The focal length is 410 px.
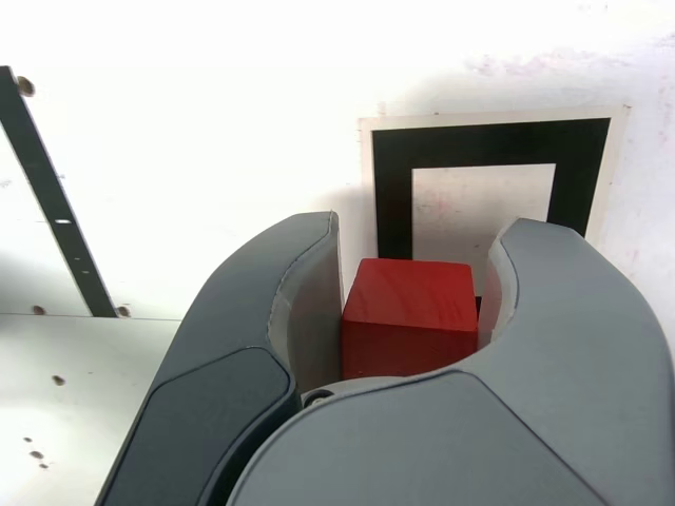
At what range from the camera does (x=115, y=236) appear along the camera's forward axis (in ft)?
0.770

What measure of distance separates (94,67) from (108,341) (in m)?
0.176

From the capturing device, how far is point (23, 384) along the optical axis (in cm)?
31.7

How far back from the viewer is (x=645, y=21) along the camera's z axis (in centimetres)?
15.0

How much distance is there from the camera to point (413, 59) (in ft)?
0.549

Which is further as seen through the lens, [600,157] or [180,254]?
[180,254]

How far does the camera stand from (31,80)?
19.7 centimetres

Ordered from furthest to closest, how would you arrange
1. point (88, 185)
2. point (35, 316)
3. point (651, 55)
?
point (35, 316)
point (88, 185)
point (651, 55)

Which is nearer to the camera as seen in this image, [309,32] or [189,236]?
[309,32]

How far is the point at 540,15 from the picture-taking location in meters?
0.153

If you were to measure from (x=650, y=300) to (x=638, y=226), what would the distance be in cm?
4.4

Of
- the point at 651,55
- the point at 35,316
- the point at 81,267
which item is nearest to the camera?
the point at 651,55

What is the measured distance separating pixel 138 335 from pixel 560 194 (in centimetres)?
26.0

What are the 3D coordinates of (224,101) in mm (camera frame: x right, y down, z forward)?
(-50, -70, 188)

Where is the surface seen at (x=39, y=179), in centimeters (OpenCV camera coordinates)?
(-16.2, -4.1, 22.4)

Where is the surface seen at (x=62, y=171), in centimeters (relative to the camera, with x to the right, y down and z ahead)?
(-14.6, -4.4, 21.9)

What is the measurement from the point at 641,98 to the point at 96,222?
27.0 centimetres

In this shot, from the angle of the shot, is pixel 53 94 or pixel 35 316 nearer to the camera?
pixel 53 94

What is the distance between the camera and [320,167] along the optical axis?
196 millimetres

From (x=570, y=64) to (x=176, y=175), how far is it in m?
0.183

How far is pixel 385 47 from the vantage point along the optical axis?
167mm

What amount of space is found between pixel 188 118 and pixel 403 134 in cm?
10.1

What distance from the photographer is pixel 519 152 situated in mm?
178
